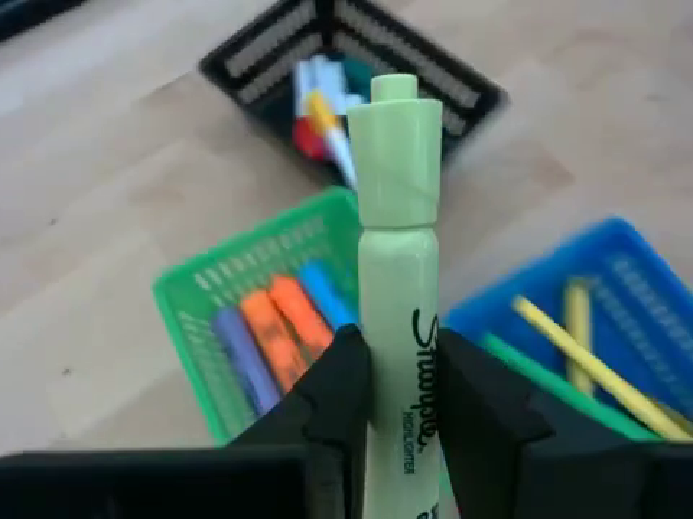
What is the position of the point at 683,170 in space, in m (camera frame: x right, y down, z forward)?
(0.229, -0.060, 0.313)

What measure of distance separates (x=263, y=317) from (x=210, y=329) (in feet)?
0.104

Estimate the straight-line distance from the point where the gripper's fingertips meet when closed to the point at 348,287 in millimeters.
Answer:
175

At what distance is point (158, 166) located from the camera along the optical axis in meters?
0.322

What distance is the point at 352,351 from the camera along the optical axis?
0.301ft

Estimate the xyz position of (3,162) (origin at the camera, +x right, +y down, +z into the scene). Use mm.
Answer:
(-240, -68, 326)

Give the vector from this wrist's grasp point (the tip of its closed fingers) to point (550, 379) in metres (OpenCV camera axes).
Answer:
(0.095, 0.042, 0.130)

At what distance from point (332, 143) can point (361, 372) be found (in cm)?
23.1

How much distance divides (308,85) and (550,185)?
177 mm

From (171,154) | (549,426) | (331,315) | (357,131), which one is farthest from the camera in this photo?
(171,154)

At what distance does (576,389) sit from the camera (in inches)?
9.54

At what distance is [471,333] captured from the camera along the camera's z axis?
0.247m

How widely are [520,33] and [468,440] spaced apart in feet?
1.189

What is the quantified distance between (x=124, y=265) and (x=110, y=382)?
0.239 ft

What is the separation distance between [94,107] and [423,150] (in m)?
0.334

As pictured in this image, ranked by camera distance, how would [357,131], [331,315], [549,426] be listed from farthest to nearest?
1. [331,315]
2. [357,131]
3. [549,426]

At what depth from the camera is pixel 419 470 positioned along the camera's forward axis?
9.6 cm

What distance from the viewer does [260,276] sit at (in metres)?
0.279

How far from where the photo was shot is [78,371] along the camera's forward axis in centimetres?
27.7

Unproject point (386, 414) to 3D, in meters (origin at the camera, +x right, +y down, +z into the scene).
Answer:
(0.008, 0.031, 0.093)

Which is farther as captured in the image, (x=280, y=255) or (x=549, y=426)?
(x=280, y=255)

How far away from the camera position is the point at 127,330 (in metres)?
0.284

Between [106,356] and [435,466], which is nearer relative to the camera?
[435,466]

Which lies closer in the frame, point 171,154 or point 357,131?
point 357,131

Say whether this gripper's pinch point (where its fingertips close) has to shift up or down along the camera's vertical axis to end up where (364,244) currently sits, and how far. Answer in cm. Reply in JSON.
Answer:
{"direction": "up", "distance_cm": 2.3}

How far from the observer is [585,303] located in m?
0.260

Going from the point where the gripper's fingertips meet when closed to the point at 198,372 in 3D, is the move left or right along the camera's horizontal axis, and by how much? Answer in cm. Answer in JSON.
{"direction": "left", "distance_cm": 8.1}
